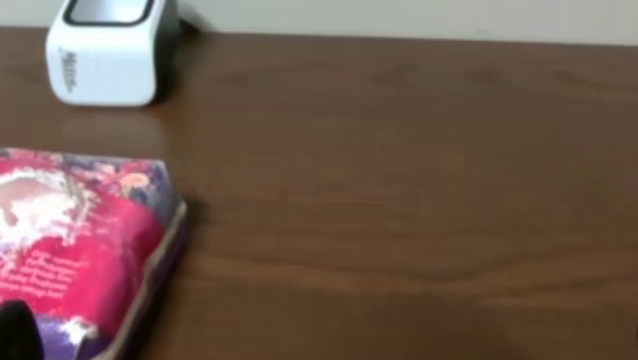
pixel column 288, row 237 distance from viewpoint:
14.3 inches
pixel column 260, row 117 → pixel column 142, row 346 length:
8.7 inches
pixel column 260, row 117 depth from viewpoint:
18.7 inches
